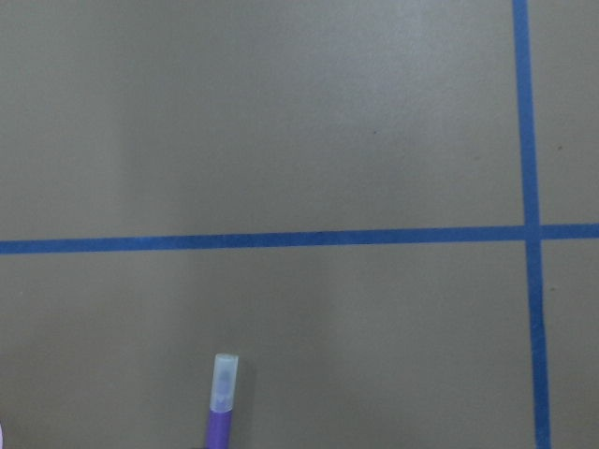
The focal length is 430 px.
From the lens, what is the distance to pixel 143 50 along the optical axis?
1.060 feet

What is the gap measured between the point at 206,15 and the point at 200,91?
5.7 cm

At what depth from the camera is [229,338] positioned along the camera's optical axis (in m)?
0.31

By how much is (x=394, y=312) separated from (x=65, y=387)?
0.24 metres

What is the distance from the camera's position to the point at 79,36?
0.33 m

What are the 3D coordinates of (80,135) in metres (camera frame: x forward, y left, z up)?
(0.324, 0.163, 0.067)

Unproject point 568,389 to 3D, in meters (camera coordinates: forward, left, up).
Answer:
(0.286, -0.179, -0.109)

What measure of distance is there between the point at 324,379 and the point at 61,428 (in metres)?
0.20

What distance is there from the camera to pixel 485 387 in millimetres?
291

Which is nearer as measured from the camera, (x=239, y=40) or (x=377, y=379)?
(x=377, y=379)

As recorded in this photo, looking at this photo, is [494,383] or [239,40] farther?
[239,40]

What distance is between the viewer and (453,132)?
301 millimetres

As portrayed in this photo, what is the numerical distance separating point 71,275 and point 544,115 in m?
0.35

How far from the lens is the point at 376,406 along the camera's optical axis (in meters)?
0.30

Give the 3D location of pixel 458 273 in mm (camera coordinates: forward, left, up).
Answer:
(296, -109, -34)

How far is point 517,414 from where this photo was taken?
0.29 m

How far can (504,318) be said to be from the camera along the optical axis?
0.957 feet

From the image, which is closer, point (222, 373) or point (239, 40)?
point (222, 373)

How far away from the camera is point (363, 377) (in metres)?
0.30

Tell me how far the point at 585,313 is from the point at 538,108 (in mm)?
142

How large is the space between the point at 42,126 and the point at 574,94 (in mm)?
383
